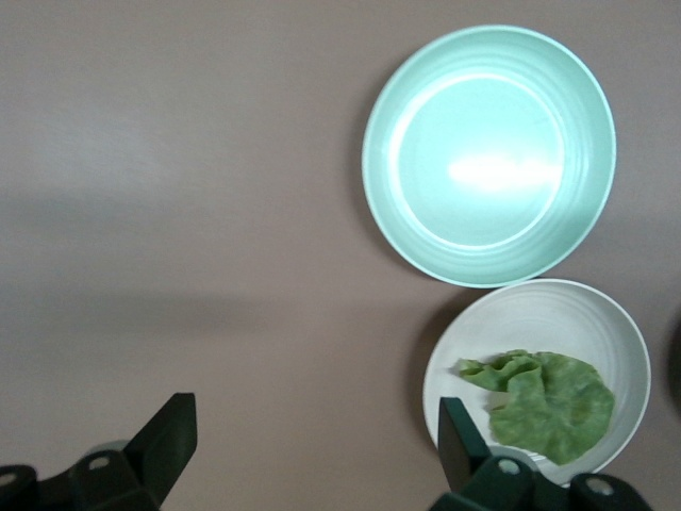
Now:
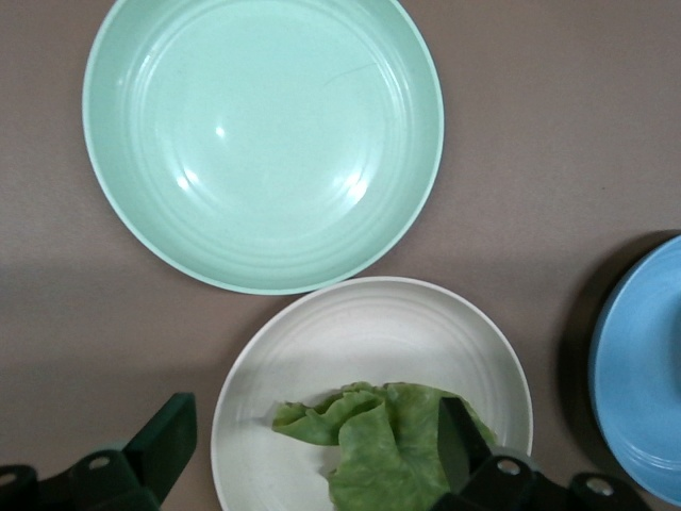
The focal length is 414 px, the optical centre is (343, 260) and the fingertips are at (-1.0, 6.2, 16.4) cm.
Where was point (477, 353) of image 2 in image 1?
[609, 336]
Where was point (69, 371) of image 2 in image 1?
[327, 325]
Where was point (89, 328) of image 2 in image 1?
[340, 296]
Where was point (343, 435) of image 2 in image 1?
[510, 385]
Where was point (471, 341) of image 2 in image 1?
[607, 327]
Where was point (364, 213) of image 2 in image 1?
[539, 231]
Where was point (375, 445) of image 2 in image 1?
[532, 394]
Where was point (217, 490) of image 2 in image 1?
[426, 413]
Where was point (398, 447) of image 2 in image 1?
[545, 397]
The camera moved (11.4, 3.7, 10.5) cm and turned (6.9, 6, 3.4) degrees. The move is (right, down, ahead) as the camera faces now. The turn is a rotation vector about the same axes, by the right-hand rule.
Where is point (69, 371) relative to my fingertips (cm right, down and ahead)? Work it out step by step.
Same point in image 1: (327, 325)
Lens distortion: small
Without the rotation = (327, 325) rotated by (-6.9, -6, -3.4) degrees = (288, 380)
Shift in x = 288 - 69 = 219 px
Pixels from centre = 288 - 343 = -55 px
Depth = (focal length * move right - pixels from centre * move ahead) / shift = (414 * 11.4 - (-55) * 10.5) / 219 = (4719.6 - (-577.5)) / 219 = 5297.1 / 219 = 24.2 cm
Right of the camera ~ -16.2 cm
Down from the camera ~ 6.6 cm
Offset = (right, down, depth) - fingertips = (-16.2, 6.6, 24.2) - (-1.0, 6.2, 16.4) = (-15.2, 0.4, 7.8) cm
Would the fingertips close on that exact spot? no
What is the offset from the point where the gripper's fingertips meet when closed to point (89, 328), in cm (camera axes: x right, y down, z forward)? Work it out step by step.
Same point in image 1: (340, 296)
Lens distortion: small
Without the rotation = (340, 296) rotated by (-6.9, -6, -3.4) degrees = (300, 349)
Shift in x = 300 - 89 = 211 px
Pixels from centre = 300 - 343 = -43 px
Depth = (focal length * move right - pixels from centre * move ahead) / shift = (414 * 11.4 - (-43) * 10.5) / 211 = (4719.6 - (-451.5)) / 211 = 5171.1 / 211 = 24.5 cm
Right of the camera ~ -15.2 cm
Down from the camera ~ 4.1 cm
Offset = (right, down, depth) - fingertips = (-15.2, 4.1, 24.5) - (-1.0, 6.2, 16.4) = (-14.2, -2.1, 8.1) cm
Would the fingertips close on that exact spot? no
